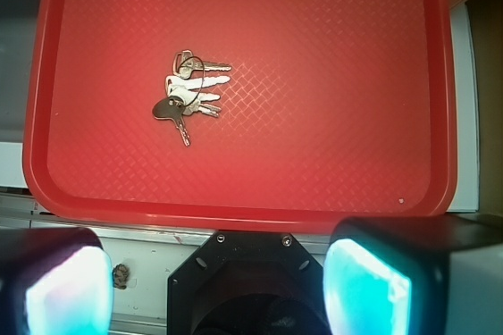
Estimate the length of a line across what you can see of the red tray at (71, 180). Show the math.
Actual span ≈ 41.3 cm
Edges: (32, 67), (452, 87)
Span in the image = sqrt((452 - 32)^2 + (87 - 67)^2) = 420 px
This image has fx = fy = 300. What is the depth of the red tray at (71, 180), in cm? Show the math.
Depth = focal length * actual span / span in the image = 300 * 41.3 / 420 = 29.5 cm
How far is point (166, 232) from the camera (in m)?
0.28
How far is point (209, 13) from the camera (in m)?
0.29
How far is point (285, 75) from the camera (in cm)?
28.7
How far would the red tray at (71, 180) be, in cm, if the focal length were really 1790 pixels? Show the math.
Depth = focal length * actual span / span in the image = 1790 * 41.3 / 420 = 176.0 cm
